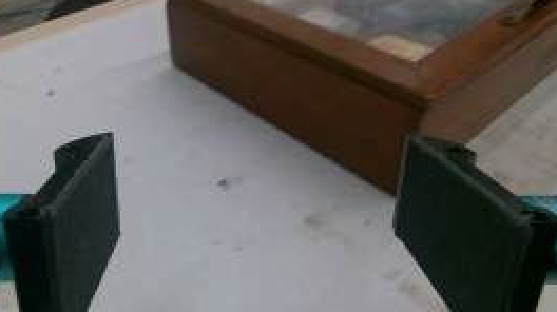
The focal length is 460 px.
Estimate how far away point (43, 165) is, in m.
0.259
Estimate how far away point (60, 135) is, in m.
0.280
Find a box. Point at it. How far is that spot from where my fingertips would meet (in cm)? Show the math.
Where the fingertips would meet: at (256, 190), depth ≈ 11.4 cm
Box: at (382, 30), depth ≈ 26.3 cm
Ahead = object depth - fingertip depth = 26.3 - 11.4 = 14.9 cm
Right of the fingertips ≈ 8.6 cm
Down from the fingertips ≈ -8.2 cm
Total distance = √(ahead² + right² + down²) = √(14.9² + 8.6² + (-8.2)²) = 19.1 cm
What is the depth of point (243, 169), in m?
0.251
